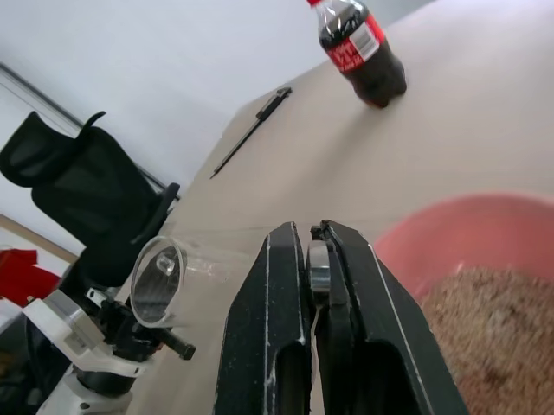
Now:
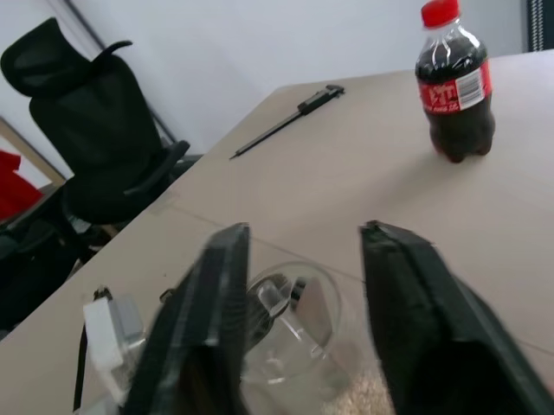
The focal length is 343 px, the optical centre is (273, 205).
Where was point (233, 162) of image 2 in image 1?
[214, 180]
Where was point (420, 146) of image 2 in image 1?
[354, 106]
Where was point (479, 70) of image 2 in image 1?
[365, 23]
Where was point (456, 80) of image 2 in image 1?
[349, 37]
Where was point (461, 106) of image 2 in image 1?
[363, 57]
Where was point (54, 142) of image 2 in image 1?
[60, 221]
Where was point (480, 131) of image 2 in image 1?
[391, 74]
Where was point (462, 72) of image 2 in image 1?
[352, 30]
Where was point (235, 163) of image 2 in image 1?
[216, 180]
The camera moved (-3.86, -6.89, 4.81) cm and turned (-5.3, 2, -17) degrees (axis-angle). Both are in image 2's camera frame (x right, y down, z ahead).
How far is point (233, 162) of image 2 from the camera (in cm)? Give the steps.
In image 1: (214, 180)
Lens distortion: small
Without the rotation = (214, 180) rotated by (5.3, -2, 17) degrees = (216, 130)
Parallax in y = 130 - 162 = -32 px
Pixels from centre = 130 - 205 = -75 px
Depth = (focal length * move down - pixels from centre * move ahead) / parallax = (343 * (-6.89) - (-75) * 4.81) / (-32) = (-2363.27 - (-360.75)) / (-32) = -2002.52 / (-32) = 62.6 cm
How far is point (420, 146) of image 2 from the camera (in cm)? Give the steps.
In image 1: (354, 106)
Lens distortion: small
Without the rotation = (354, 106) rotated by (5.3, -2, 17) degrees = (374, 99)
Parallax in y = 99 - 146 = -47 px
Pixels from centre = 99 - 205 = -106 px
Depth = (focal length * move down - pixels from centre * move ahead) / parallax = (343 * (-6.89) - (-106) * 4.81) / (-47) = (-2363.27 - (-509.86)) / (-47) = -1853.41 / (-47) = 39.4 cm
